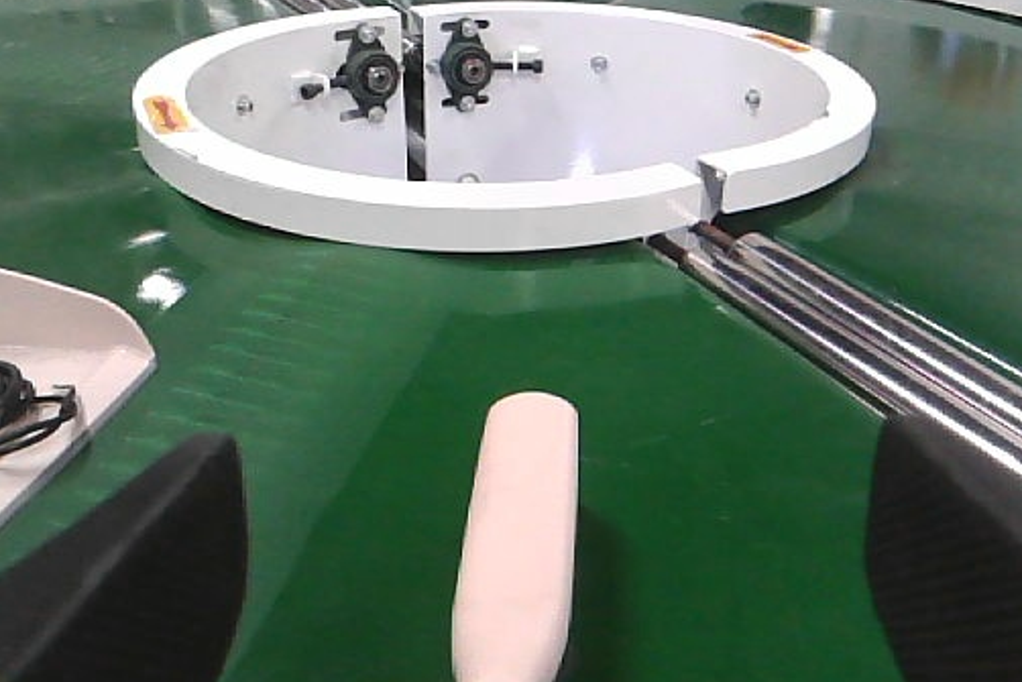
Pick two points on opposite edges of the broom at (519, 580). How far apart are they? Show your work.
Real size ≈ 3.7 cm
Edges: (458, 577), (572, 584)
Size in the image = √((572 - 458)² + (584 - 577)²) = 114 px
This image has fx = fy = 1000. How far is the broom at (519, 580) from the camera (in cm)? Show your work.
Depth = focal length × real size / size in the image = 1000 × 3.7 / 114 = 32.5 cm
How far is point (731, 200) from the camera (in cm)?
71.6
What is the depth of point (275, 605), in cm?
38.7
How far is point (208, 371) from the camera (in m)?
0.529
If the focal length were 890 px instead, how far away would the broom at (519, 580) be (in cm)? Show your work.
Depth = focal length × real size / size in the image = 890 × 3.7 / 114 = 28.9 cm
